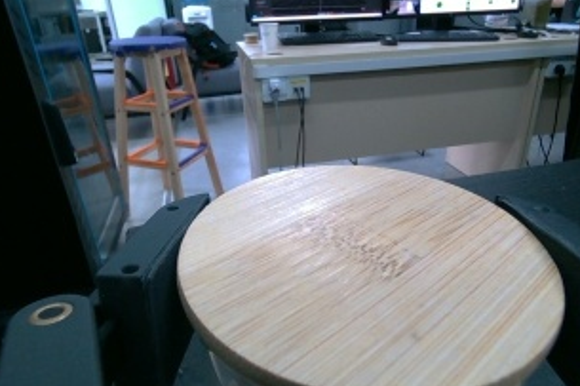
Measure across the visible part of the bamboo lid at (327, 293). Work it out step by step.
Actual span ≈ 6.5 cm
Opposite edges: (181, 293), (563, 293)
Span in pixels = 563 − 181 = 382 px
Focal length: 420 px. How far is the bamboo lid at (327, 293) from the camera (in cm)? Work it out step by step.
Distance = focal length × actual span ÷ span in pixels = 420 × 6.5 ÷ 382 = 7.1 cm
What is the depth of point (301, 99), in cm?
146.9
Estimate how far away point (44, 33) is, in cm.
115.7
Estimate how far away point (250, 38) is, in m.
1.799
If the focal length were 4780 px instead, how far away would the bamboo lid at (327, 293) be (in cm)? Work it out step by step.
Distance = focal length × actual span ÷ span in pixels = 4780 × 6.5 ÷ 382 = 81.3 cm
